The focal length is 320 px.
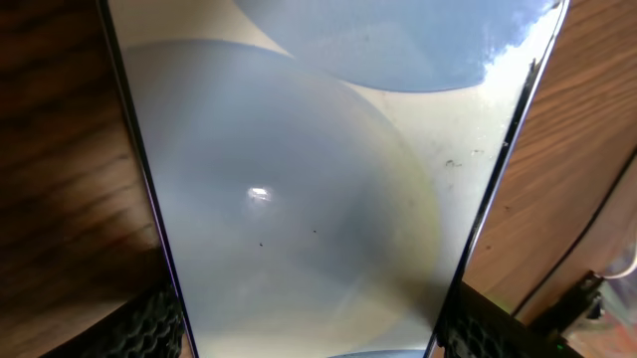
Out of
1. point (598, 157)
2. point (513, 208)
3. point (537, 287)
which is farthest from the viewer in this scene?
point (537, 287)

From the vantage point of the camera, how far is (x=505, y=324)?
66 millimetres

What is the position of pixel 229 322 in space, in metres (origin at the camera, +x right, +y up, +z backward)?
(-0.025, -0.040, -0.090)

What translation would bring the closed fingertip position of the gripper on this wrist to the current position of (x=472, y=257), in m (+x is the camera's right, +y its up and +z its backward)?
(0.100, -0.016, -0.113)

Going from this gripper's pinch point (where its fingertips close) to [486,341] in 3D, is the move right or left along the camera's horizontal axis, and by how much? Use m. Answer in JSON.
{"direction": "right", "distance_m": 0.038}

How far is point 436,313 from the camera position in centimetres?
8.3

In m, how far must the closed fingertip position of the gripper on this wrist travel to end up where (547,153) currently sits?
0.177

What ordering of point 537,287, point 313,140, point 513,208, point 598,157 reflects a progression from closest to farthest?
point 313,140, point 513,208, point 598,157, point 537,287

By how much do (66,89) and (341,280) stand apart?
0.069 m

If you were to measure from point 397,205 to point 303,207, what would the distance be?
1.9cm

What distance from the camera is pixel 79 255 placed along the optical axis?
77mm

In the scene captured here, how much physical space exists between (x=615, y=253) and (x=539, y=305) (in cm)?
23.0

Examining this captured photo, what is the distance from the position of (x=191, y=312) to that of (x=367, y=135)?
0.071 m

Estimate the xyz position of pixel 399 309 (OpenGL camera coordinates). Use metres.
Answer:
(0.020, -0.033, -0.082)

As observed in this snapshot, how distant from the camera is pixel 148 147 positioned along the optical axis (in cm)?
6.5

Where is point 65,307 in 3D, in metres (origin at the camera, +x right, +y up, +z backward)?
(-0.065, -0.033, -0.081)

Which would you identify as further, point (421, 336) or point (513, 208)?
point (513, 208)

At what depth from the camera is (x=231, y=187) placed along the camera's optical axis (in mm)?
66

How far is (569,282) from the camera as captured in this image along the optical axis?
0.427 meters

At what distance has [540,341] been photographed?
61mm

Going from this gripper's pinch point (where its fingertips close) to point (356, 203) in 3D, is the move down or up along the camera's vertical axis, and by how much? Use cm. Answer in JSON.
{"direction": "up", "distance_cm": 2.9}

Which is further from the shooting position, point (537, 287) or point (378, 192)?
point (537, 287)

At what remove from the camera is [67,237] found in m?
0.074

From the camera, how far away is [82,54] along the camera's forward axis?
60mm

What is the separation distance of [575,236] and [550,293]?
113 mm

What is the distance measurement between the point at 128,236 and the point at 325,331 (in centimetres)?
5.8

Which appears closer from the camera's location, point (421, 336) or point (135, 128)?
point (135, 128)
